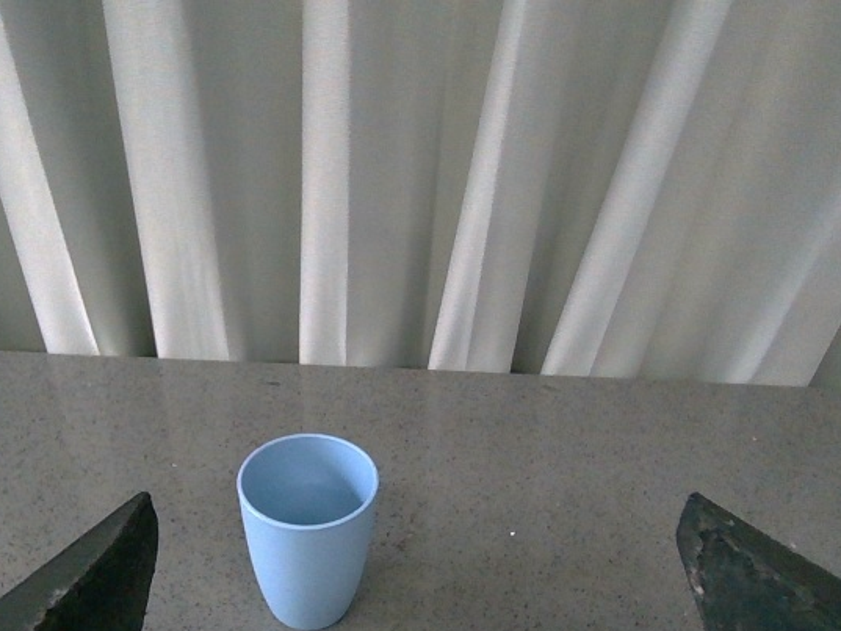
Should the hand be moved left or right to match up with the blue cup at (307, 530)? left
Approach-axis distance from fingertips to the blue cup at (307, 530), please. approx. 15.4 centimeters
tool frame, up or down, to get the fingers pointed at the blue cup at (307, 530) down
